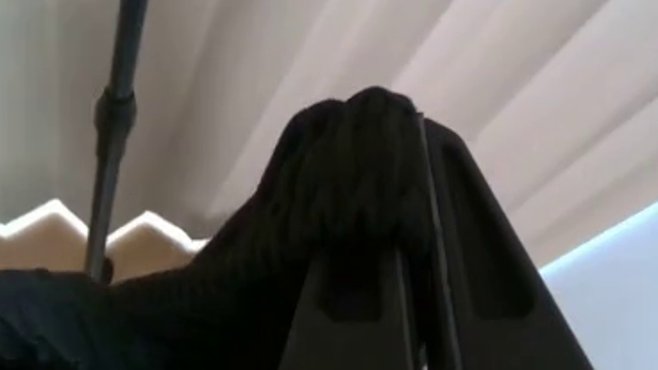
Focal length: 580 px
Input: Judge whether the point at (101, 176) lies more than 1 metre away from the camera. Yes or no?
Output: No.
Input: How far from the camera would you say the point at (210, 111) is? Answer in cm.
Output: Around 100 centimetres.
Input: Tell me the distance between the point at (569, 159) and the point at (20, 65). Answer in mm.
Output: Around 913 millimetres.
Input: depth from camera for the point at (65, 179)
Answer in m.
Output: Around 1.22 metres.
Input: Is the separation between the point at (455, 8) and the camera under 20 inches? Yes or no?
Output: No.
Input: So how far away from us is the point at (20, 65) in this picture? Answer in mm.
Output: Around 893 millimetres.
